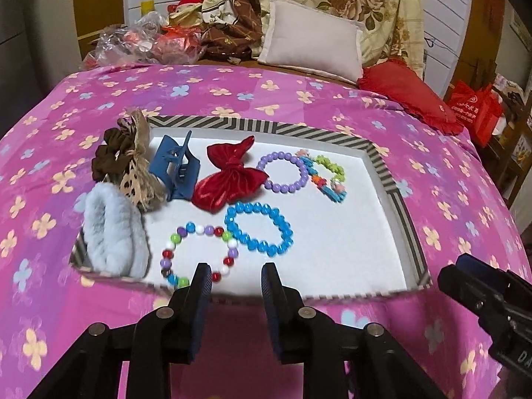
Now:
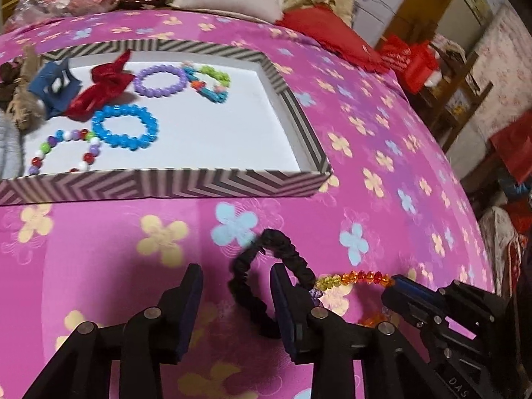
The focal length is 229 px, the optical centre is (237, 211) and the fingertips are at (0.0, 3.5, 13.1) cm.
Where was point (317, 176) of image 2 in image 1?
[421, 290]
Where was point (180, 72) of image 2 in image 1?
[299, 162]
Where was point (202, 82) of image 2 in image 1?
[323, 178]
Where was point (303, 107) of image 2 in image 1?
[407, 205]
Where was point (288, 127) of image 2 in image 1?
[396, 231]
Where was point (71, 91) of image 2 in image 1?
[192, 173]
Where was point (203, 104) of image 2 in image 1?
[326, 205]
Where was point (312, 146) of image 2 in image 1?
[417, 255]
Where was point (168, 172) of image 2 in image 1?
[319, 299]
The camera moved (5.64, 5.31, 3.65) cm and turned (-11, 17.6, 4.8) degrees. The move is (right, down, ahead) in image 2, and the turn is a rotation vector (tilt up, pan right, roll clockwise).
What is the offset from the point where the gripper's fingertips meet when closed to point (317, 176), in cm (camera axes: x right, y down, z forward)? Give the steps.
Match in image 1: (421, 290)
Lens distortion: too large to triangulate
Estimated depth ≈ 17.0 cm
Right of the camera ≈ 6.3 cm
Down from the camera ≈ -2.7 cm
Offset = (right, down, depth) - fingertips = (6.3, -2.7, 17.0) - (0.0, 3.5, 13.1) = (6.3, -6.2, 3.9) cm
Between the fingers? no
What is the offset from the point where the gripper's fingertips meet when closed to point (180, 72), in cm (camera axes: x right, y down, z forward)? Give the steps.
Match in image 1: (299, 162)
Lens distortion: too large to triangulate
Estimated depth ≈ 23.8 cm
Right of the camera ≈ -7.0 cm
Down from the camera ≈ -17.1 cm
Offset = (right, down, depth) - fingertips = (-7.0, -17.1, 23.8) - (0.0, 3.5, 13.1) = (-7.0, -20.6, 10.7) cm
Between the fingers? no
